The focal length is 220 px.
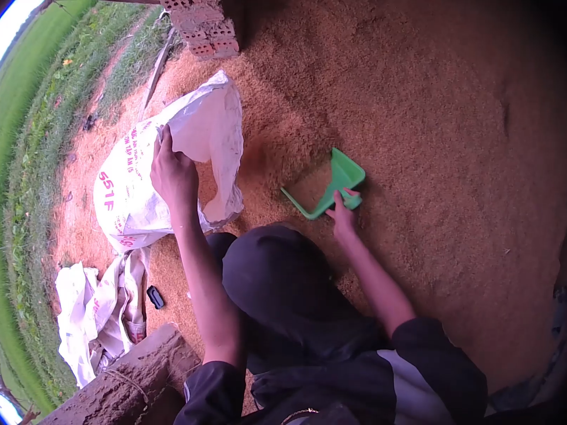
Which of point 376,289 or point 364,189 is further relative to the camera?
point 364,189

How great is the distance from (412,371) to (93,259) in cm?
165.0

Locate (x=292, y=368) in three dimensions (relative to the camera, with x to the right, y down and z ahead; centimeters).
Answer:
(2.4, 32.9, 37.4)

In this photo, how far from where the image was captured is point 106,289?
2.858ft

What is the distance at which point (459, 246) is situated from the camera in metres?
0.645

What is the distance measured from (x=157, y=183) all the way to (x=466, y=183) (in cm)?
100.8

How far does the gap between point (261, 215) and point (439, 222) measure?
0.691 metres

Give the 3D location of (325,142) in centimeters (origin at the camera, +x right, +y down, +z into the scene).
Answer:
(14.7, -24.3, 71.9)

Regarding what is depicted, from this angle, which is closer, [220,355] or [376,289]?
[220,355]

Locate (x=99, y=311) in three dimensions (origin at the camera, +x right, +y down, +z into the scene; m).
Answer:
(-1.004, 0.545, 0.779)

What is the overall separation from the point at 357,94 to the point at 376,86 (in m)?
0.103

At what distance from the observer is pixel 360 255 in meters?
0.477

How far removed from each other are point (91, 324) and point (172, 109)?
4.252ft

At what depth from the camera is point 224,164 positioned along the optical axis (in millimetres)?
569

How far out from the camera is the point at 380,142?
2.474 ft

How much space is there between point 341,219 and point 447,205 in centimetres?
51.2

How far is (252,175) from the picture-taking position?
2.451ft

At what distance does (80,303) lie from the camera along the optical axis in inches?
35.00

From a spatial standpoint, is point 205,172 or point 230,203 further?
point 205,172

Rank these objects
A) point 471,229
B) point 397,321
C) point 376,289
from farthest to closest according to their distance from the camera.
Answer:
point 471,229, point 376,289, point 397,321

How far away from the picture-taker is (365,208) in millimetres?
720

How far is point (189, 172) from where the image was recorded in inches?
12.51

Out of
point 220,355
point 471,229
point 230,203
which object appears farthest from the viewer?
point 471,229
